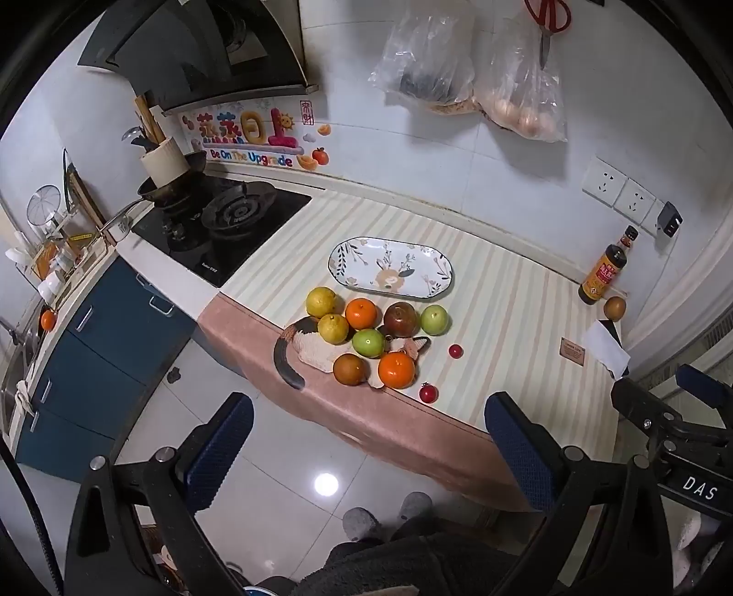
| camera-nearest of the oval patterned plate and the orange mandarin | the orange mandarin |
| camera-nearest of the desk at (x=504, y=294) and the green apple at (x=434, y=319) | the green apple |
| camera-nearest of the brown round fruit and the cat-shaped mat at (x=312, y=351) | the brown round fruit |
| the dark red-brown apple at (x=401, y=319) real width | 68 mm |
